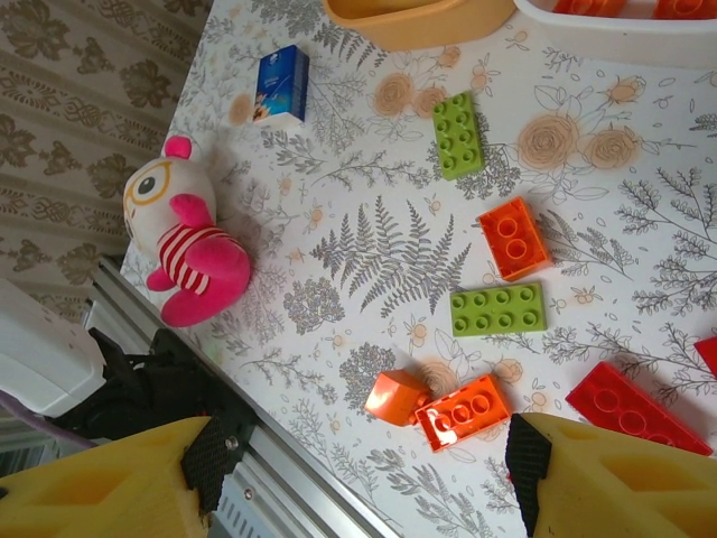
### Depth of the orange brick at pixel column 472, row 409 from the viewer?
300 mm.

### To center the gripper on the green brick at pixel column 509, row 308, go left or right?
Right.

### Which way is the orange brick at pixel column 472, row 409, left or right of the gripper jaws?
Right.

### What's the approach distance from the fingertips to the green brick at pixel column 509, row 308?
186 mm.

